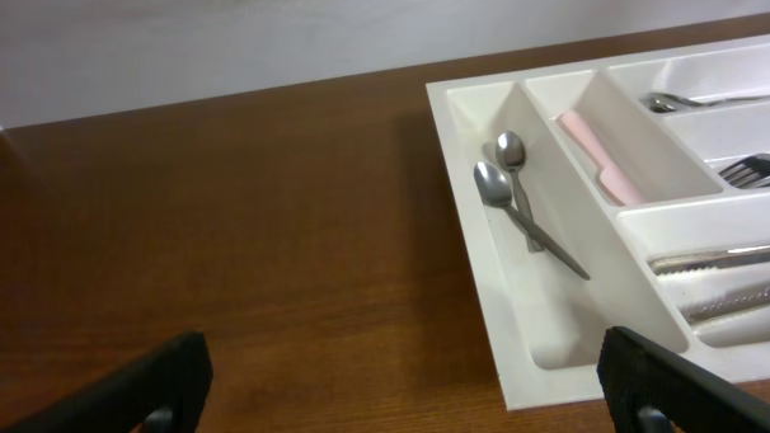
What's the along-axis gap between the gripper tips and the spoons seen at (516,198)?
around 24.4 centimeters
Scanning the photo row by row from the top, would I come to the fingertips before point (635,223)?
no
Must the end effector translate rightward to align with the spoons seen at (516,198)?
yes
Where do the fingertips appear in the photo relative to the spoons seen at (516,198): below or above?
below
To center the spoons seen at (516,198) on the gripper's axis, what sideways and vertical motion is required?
9.2 centimeters to the right and 7.6 centimeters down
